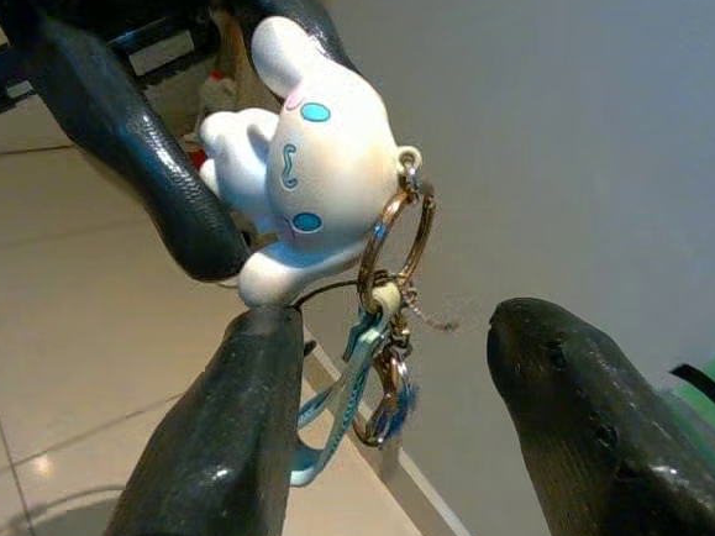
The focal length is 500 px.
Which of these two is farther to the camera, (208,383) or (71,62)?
(71,62)

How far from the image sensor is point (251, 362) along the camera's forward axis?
7.3cm

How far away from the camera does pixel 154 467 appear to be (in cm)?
5.9

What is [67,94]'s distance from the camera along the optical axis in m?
0.110

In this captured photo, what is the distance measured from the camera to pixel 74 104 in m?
0.110

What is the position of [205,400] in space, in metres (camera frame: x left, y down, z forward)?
(0.020, 0.017, 0.065)

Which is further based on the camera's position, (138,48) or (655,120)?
(655,120)

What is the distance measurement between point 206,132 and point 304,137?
38 mm

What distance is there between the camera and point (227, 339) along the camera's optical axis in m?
0.081

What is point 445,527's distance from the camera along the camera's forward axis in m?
0.782

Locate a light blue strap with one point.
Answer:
[332, 414]

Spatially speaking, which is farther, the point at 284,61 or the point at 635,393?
the point at 284,61

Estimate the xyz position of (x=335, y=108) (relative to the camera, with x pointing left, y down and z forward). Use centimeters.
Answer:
(0.4, -3.1, 9.7)

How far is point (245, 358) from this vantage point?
74 millimetres

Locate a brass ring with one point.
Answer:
(400, 241)

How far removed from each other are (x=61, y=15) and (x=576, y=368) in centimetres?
12.5

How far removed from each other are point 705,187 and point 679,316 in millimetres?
117

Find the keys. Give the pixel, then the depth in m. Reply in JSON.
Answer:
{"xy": [383, 299], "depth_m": 0.113}

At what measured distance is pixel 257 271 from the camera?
10.6cm

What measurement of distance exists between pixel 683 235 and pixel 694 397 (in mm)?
147
